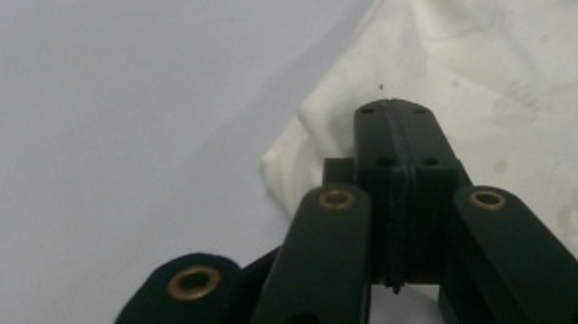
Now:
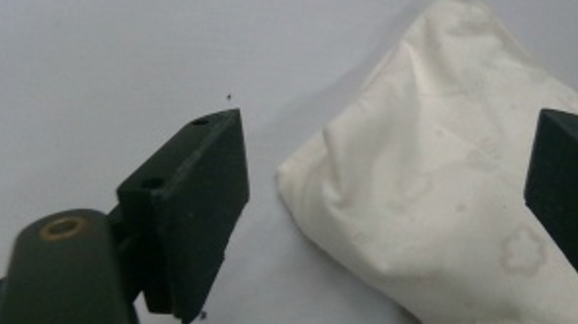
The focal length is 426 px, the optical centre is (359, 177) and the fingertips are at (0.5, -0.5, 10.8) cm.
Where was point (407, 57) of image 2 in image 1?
out of view
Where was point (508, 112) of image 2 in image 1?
[539, 45]
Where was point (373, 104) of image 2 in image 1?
[357, 65]
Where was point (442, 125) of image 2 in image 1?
[457, 74]
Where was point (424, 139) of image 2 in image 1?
[437, 94]
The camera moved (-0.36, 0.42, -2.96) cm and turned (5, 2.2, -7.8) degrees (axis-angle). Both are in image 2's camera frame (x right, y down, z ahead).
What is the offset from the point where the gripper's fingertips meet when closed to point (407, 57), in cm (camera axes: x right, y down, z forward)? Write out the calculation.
Same point in image 1: out of view, so can't triangulate
Depth by eye ~ 18.5 cm
Right of the camera = (x - centre x) * depth / focal length = (407 - 359) * 18.5 / 426 = 2.1 cm
Down from the camera = (y - centre y) * depth / focal length = (57 - 177) * 18.5 / 426 = -5.2 cm
From the fingertips = (right, down, depth) - fingertips = (2.1, -5.2, 18.5) - (0.5, -0.5, 10.8) = (1.6, -4.7, 7.7) cm
Between the fingers? no
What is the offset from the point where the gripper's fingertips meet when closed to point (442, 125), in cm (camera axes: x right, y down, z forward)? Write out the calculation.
Same point in image 1: (457, 74)
Lens distortion: small
Without the rotation = (457, 74) rotated by (-5, -2.2, 7.8) degrees = (449, 126)
Disparity in x = 449 - 442 = 7 px, too small to triangulate
Depth by eye ~ 17.3 cm
Right of the camera = (x - centre x) * depth / focal length = (442 - 359) * 17.3 / 426 = 3.4 cm
Down from the camera = (y - centre y) * depth / focal length = (125 - 177) * 17.3 / 426 = -2.1 cm
From the fingertips = (right, down, depth) - fingertips = (3.4, -2.1, 17.3) - (0.5, -0.5, 10.8) = (2.9, -1.6, 6.5) cm
Between the fingers? no
